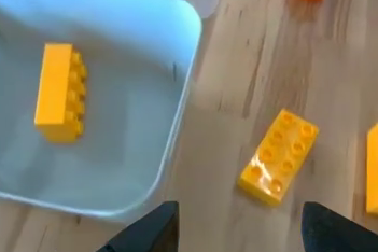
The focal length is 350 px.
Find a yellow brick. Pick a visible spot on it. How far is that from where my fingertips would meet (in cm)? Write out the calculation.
Where the fingertips would meet: at (247, 220), depth ≈ 11.0 cm
Yellow brick: at (60, 90), depth ≈ 23.8 cm
Forward = object depth - fingertip depth = 23.8 - 11.0 = 12.8 cm
Right of the fingertips ≈ -11.6 cm
Down from the fingertips ≈ -6.6 cm
Straight-line distance = √(forward² + right² + down²) = √(12.8² + (-11.6)² + (-6.6)²) = 18.5 cm
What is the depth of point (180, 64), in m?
0.256
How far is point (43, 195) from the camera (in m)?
0.242
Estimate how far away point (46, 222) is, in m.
0.237
